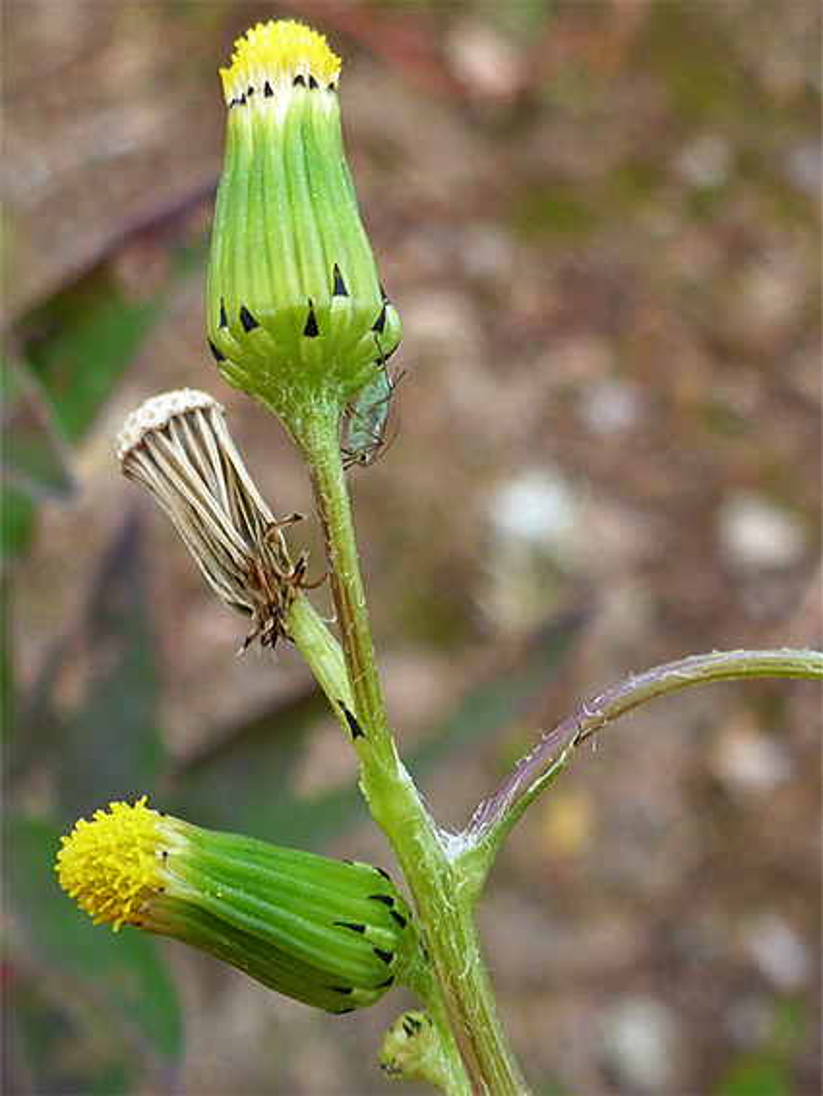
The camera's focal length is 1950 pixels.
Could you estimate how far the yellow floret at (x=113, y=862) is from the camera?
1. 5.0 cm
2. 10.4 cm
1. 5.0 cm
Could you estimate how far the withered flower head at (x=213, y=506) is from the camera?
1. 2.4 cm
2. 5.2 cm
2. 5.2 cm
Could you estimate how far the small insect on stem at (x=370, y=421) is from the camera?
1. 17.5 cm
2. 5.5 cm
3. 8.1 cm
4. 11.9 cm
2. 5.5 cm
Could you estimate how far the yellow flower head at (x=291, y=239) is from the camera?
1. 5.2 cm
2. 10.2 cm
1. 5.2 cm
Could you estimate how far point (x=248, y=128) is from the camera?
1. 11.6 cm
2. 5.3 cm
2. 5.3 cm
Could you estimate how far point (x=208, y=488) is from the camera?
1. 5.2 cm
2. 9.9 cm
1. 5.2 cm
